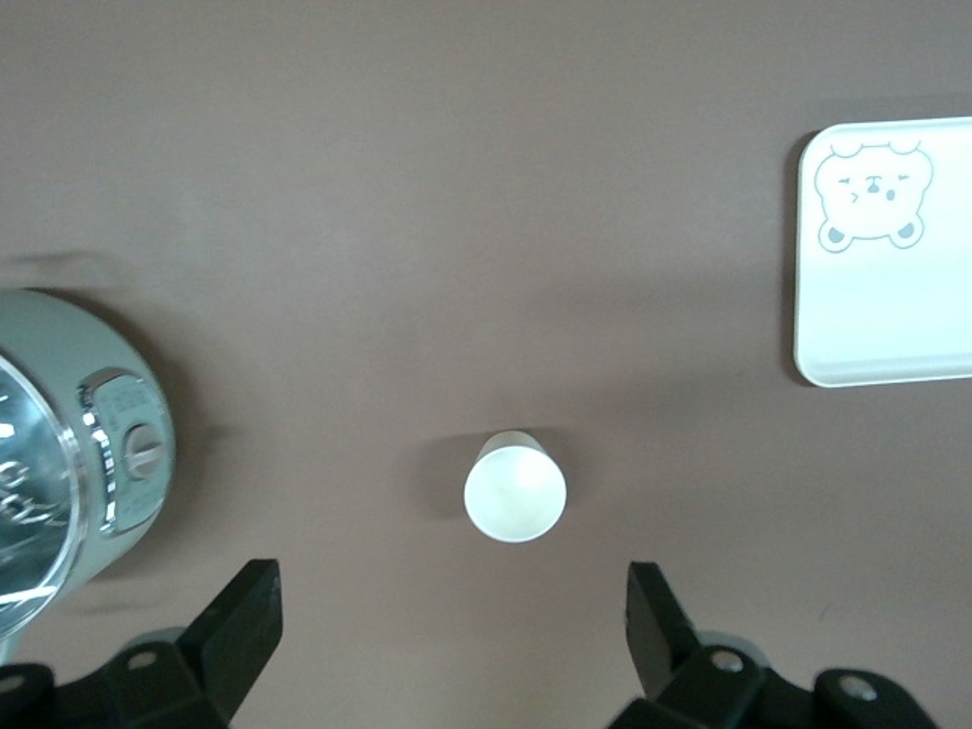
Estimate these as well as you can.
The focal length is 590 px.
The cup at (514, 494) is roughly 7.6 cm across.
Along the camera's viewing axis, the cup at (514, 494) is 44.7 cm out.
